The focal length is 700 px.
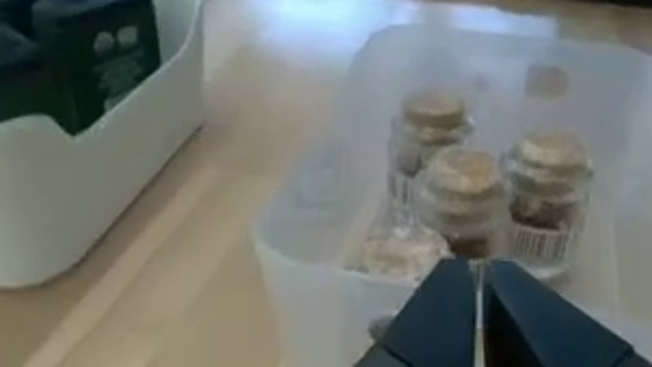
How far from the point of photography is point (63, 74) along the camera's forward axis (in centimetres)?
36.7

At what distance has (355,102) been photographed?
32.4cm

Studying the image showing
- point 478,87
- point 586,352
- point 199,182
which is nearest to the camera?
point 586,352

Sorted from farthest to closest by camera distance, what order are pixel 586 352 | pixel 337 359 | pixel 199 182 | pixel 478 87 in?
pixel 199 182 > pixel 478 87 > pixel 337 359 > pixel 586 352

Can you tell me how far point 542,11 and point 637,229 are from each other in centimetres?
33.0

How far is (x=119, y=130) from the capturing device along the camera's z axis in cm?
33.9

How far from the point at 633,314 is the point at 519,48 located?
0.449ft

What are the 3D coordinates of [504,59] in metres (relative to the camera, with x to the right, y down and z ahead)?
(0.089, -0.062, 0.342)

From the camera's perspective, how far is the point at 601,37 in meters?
0.555

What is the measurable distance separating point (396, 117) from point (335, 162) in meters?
0.039

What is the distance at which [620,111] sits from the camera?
325 mm

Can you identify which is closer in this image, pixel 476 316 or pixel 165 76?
pixel 476 316

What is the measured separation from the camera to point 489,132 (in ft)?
1.165

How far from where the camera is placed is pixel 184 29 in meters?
0.408

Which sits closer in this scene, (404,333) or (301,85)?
(404,333)

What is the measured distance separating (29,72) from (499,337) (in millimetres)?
283

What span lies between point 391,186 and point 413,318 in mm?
260

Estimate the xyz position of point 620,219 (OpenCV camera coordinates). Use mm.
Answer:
(152, 18, 347)

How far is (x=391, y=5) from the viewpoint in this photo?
629 millimetres

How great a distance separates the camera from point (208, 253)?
33.6 centimetres

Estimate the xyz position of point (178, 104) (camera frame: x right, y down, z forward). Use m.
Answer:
(-0.080, -0.044, 0.395)
